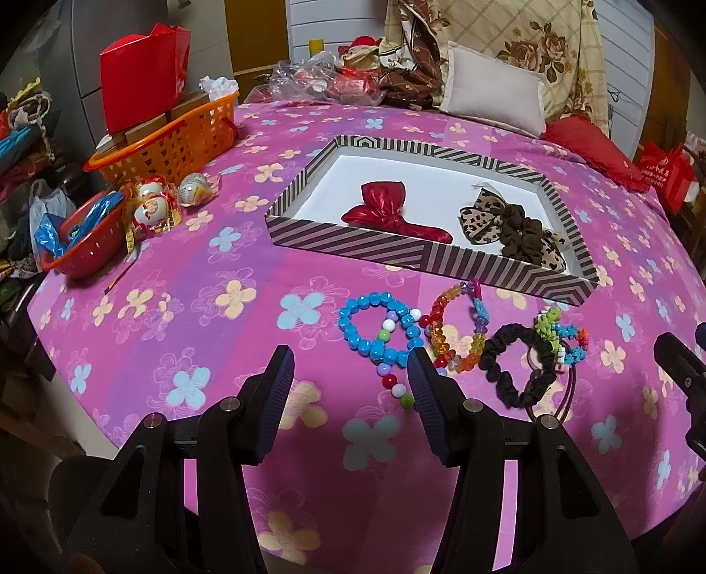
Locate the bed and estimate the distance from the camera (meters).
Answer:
(176, 318), 0.211 meters

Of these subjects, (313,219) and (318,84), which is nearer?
(313,219)

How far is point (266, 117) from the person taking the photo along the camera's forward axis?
0.568m

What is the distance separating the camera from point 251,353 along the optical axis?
19.0cm

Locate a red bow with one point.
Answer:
(388, 212)

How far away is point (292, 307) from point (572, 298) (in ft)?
0.861

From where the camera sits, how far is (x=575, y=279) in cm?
18.0

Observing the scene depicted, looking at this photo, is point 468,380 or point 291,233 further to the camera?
point 291,233

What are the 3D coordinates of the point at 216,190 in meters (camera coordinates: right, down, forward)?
(-0.188, -0.140, 0.336)

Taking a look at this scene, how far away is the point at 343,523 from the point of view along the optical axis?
11.5 cm

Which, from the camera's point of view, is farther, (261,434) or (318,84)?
(318,84)

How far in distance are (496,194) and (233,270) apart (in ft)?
0.976

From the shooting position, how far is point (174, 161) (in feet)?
1.120

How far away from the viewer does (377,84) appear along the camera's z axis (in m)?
0.753

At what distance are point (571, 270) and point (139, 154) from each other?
581mm

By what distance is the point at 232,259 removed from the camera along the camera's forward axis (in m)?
0.256

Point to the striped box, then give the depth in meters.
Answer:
[423,258], 0.222 meters

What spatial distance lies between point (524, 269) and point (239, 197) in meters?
0.346

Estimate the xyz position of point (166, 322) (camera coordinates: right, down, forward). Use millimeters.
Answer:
(-167, 30, 208)

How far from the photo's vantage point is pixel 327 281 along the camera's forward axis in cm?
23.4
